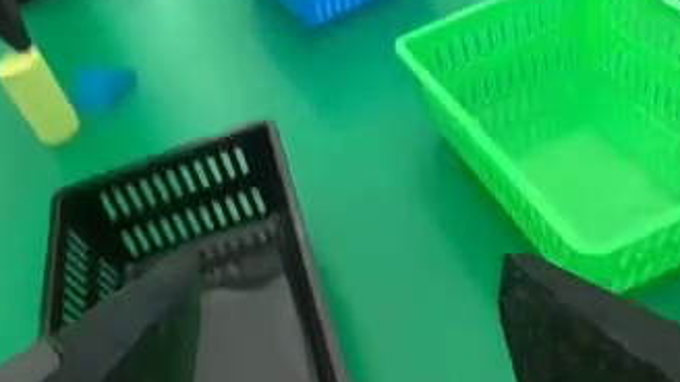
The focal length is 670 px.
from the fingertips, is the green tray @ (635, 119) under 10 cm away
Nope.
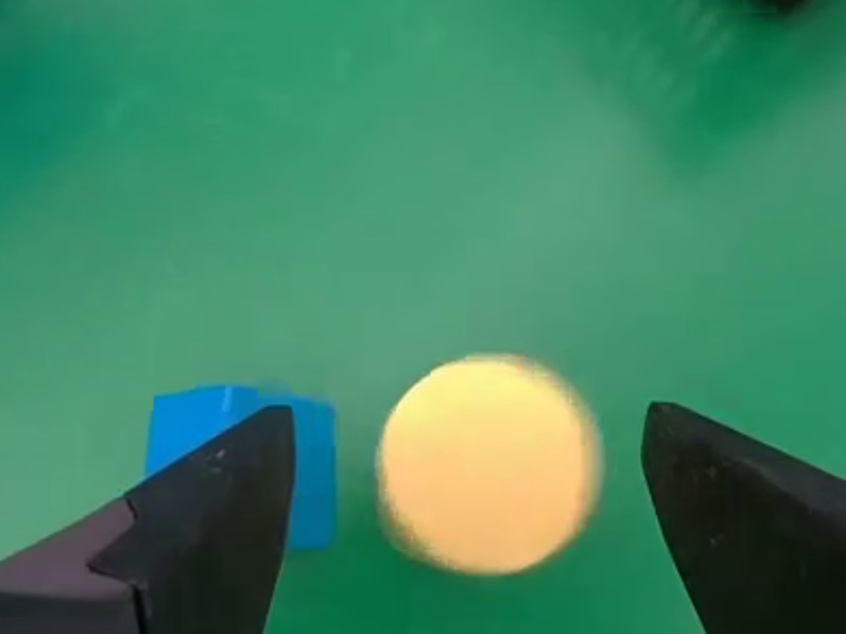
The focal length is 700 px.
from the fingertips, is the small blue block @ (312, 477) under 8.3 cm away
Yep.
